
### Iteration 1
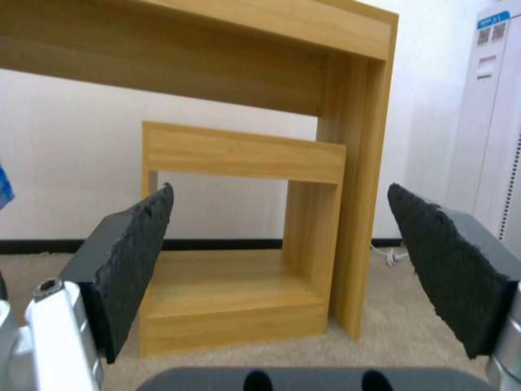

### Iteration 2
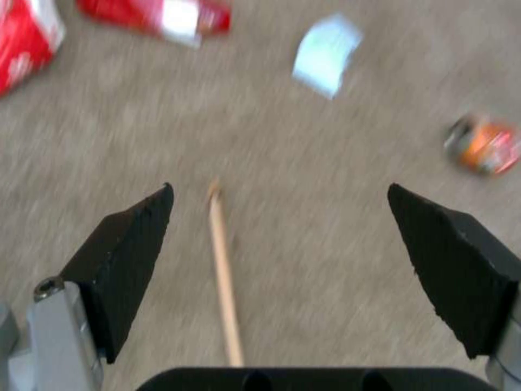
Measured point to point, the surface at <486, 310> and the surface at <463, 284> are 0.009 metres apart.
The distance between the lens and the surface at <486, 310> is 0.076 metres.
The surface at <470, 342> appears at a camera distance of 0.081 metres.
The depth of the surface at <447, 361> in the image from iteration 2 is 0.391 metres.
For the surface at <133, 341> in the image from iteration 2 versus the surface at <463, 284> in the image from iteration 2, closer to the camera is the surface at <463, 284> in the image from iteration 2.
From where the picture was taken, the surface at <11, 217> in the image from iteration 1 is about 1.135 metres away.
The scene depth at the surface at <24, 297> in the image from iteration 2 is 0.287 metres.
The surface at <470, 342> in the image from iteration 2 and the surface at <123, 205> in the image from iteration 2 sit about 0.357 metres from each other.
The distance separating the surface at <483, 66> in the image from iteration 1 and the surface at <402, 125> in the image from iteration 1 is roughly 0.492 metres.
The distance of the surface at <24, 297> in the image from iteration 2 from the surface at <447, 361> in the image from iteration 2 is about 0.559 metres.
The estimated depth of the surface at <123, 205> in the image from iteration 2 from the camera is 0.341 metres.
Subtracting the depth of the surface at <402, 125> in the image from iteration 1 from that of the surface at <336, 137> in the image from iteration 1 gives -0.743 metres.
